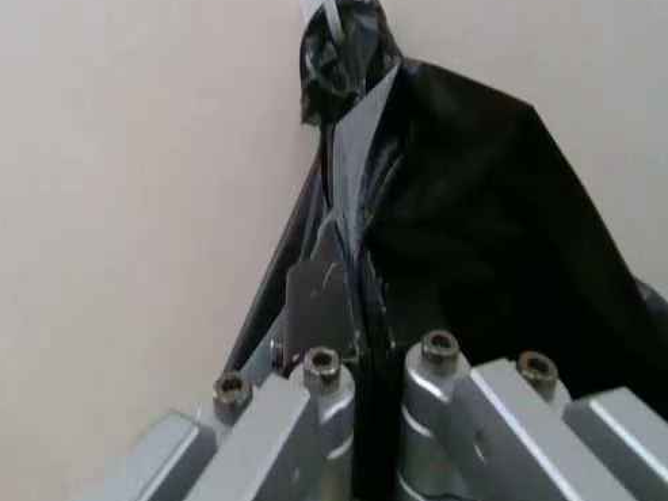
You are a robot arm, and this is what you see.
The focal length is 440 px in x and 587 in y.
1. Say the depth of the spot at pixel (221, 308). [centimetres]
It's about 32.2 centimetres away.
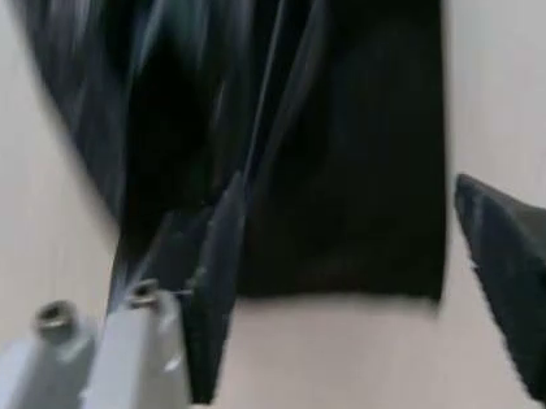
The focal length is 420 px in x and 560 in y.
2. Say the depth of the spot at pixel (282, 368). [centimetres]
It's about 39.8 centimetres away.
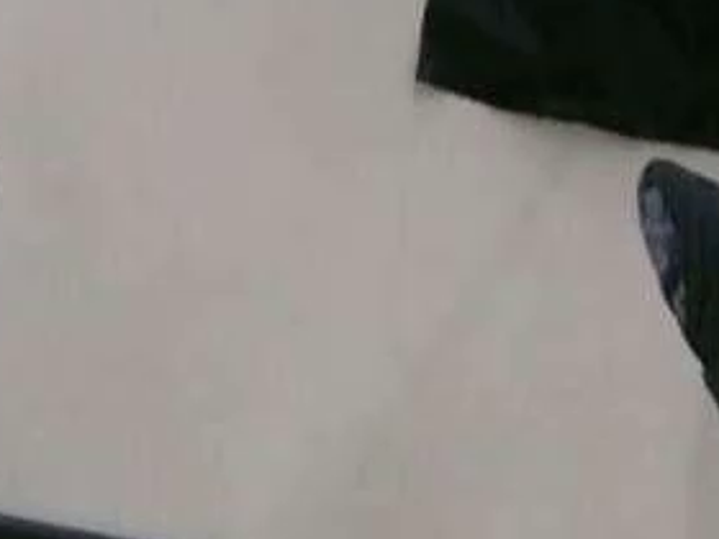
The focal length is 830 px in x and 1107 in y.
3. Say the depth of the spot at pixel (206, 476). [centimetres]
It's about 57.0 centimetres away.
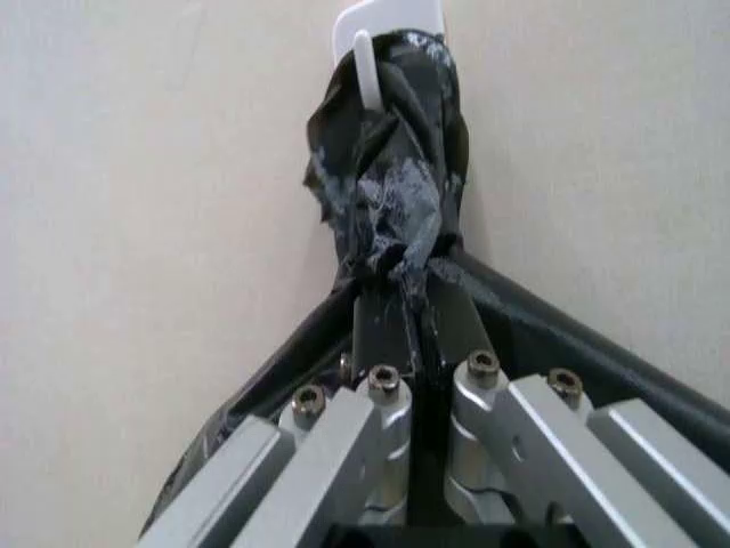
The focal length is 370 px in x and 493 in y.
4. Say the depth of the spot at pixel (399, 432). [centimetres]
It's about 8.5 centimetres away.
